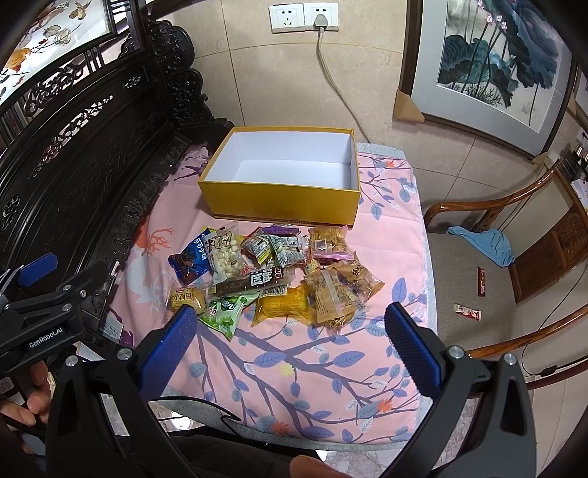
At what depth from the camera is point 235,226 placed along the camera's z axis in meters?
0.51

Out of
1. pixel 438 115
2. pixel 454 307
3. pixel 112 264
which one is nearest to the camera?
pixel 112 264

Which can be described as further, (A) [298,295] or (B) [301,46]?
(B) [301,46]

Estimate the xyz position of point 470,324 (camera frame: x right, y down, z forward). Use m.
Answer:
(0.593, 0.277, 0.535)

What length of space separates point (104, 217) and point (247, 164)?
425 millimetres

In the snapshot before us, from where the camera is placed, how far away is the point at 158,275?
43.8 cm

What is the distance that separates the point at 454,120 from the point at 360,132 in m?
0.32

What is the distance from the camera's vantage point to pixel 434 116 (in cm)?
48.8

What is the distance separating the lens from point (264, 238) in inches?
16.96

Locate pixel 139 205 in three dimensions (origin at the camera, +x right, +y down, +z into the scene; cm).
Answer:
(-38.7, -9.1, 47.6)

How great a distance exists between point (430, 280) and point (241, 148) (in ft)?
1.95

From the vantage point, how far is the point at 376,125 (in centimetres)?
60.2

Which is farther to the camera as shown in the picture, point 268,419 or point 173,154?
point 173,154

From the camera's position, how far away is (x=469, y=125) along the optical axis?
466 mm

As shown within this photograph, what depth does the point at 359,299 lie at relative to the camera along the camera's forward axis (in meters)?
0.37

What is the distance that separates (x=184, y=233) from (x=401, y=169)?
0.61m

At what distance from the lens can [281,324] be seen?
383 mm

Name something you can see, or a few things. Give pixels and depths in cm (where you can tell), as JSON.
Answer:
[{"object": "power cord", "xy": [330, 81]}, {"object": "blue cloth", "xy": [485, 242], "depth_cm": 68.6}, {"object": "wooden chair", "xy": [496, 276]}]
